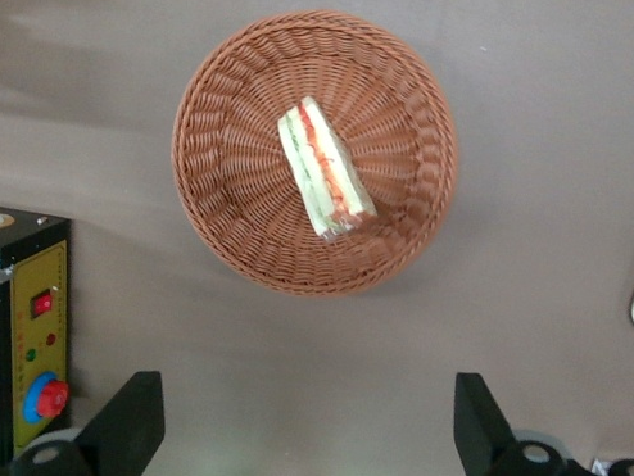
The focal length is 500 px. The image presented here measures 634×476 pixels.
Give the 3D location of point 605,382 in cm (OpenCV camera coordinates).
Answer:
(35.9, 18.1, 60.1)

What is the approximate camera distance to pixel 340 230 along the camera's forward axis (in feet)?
1.48

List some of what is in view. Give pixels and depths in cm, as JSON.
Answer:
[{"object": "basket", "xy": [231, 162], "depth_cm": 56.1}]

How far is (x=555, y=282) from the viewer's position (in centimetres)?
57.2

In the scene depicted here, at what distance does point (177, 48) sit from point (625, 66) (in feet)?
1.57

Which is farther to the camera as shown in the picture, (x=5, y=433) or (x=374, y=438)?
(x=374, y=438)

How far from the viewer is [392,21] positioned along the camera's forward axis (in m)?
0.51

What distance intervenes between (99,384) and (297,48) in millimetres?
501

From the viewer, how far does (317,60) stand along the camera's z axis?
51.9 centimetres

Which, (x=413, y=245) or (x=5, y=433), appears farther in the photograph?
(x=5, y=433)

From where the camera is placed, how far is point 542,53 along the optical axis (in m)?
0.50

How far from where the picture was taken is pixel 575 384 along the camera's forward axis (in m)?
0.61

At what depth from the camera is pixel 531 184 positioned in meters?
0.54

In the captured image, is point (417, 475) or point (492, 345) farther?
point (417, 475)

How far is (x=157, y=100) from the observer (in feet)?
1.85

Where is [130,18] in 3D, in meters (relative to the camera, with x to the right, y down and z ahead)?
(-0.201, -0.237, 0.540)

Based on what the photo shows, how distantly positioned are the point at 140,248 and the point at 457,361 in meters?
0.41

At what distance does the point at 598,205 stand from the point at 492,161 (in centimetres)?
13.3
